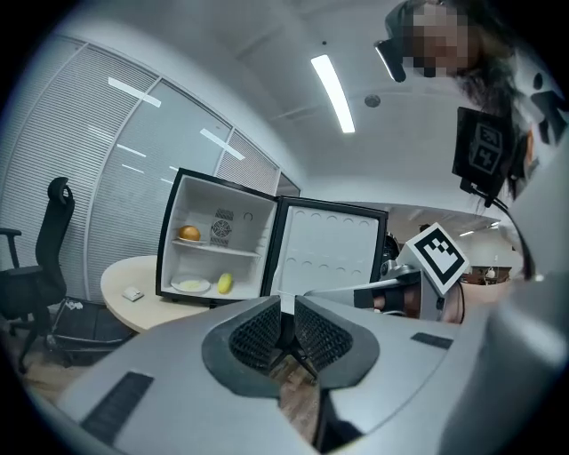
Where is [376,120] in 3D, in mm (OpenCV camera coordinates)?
(1667, -1990, 1785)

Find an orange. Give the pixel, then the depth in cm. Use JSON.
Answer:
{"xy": [188, 233], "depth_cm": 43.0}

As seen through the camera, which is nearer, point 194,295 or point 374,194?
point 194,295

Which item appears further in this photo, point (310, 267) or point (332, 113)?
point (332, 113)

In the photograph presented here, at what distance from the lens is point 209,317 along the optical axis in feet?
0.212

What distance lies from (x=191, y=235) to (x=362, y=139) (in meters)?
3.449

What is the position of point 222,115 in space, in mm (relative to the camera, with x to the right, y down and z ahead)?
(-778, -1403, 1275)

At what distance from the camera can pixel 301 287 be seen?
45.6cm

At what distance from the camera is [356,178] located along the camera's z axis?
2.522 meters

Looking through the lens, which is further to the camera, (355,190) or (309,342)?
(355,190)

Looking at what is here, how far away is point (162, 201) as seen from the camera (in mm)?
1002

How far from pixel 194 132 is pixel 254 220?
4.432 feet

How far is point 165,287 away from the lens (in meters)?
0.358

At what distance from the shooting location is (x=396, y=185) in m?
2.087

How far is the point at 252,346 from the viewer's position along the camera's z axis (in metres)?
0.068

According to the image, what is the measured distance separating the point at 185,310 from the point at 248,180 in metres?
1.763

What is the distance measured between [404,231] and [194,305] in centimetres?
371.3

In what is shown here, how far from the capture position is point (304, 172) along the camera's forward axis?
3018 millimetres
